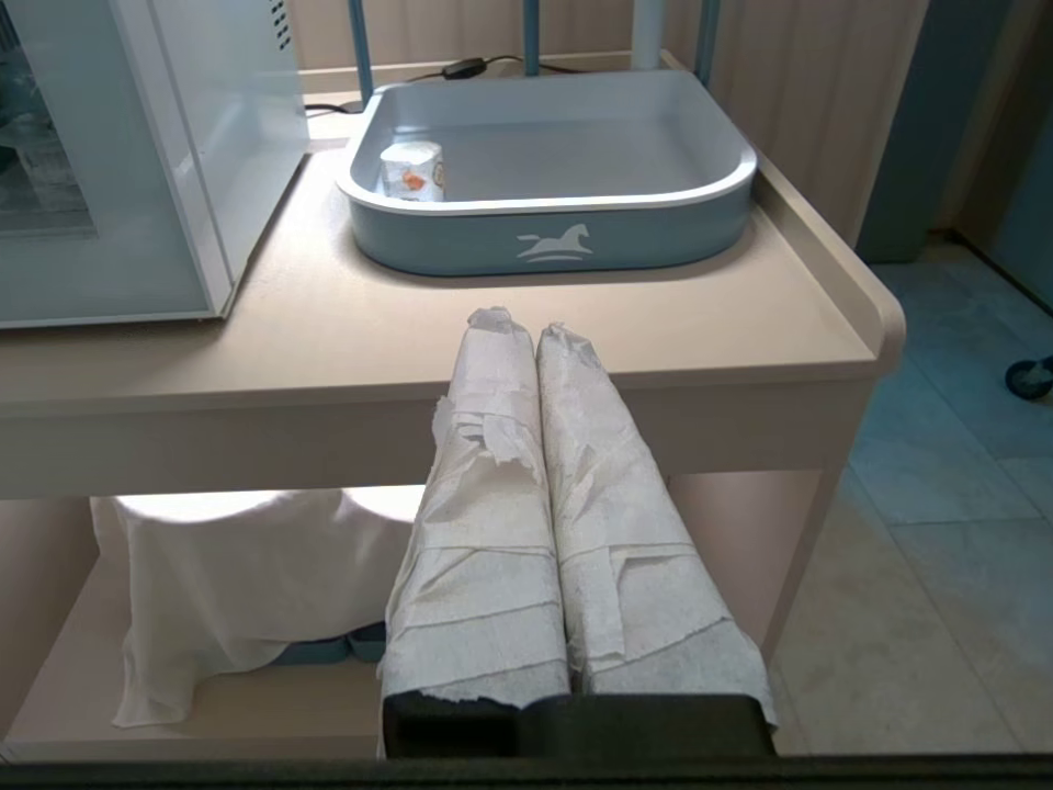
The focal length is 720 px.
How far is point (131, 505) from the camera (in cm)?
73.1
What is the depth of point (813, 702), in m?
1.18
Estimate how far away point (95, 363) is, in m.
0.50
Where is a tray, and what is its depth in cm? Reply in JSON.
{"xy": [597, 160], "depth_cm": 72.1}
